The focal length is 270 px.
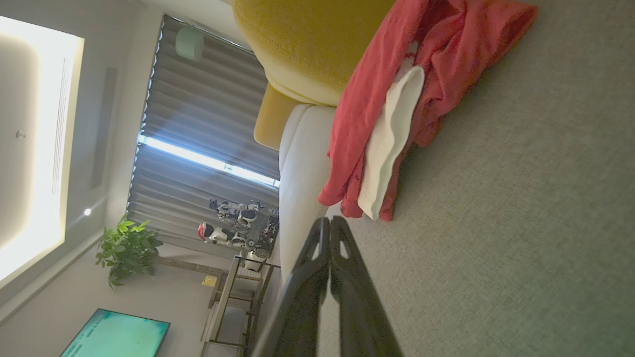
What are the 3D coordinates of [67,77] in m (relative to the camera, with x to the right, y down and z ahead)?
(-2.325, -0.935, 2.544)

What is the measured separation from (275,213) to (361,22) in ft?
10.628

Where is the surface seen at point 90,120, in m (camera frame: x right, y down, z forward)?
(-2.531, -0.644, 3.049)

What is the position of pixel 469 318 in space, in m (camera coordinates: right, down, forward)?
(0.088, 0.081, 0.142)

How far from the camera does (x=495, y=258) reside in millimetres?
141

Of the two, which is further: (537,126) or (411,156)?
(411,156)

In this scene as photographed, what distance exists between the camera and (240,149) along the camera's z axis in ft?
12.496

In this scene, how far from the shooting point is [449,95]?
0.597ft

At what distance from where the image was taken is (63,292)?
263.0 centimetres

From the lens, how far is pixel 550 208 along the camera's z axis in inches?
4.88

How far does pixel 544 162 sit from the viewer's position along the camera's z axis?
5.28 inches

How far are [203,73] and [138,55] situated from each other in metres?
0.758

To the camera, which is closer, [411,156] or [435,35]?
[435,35]

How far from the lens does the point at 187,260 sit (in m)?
3.562

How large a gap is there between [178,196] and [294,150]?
3135mm

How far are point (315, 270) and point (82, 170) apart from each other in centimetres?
411.9

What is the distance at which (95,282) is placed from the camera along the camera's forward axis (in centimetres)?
288.1

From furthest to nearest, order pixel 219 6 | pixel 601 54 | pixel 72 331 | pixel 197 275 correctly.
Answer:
pixel 197 275 → pixel 72 331 → pixel 219 6 → pixel 601 54

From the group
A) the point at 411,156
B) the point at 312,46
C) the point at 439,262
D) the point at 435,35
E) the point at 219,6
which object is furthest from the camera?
the point at 219,6

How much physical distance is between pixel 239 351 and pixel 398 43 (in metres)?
2.956

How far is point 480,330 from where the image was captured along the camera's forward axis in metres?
0.134

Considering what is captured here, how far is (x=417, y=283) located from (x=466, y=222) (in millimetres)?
57

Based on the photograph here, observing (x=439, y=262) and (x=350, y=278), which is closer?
(x=350, y=278)
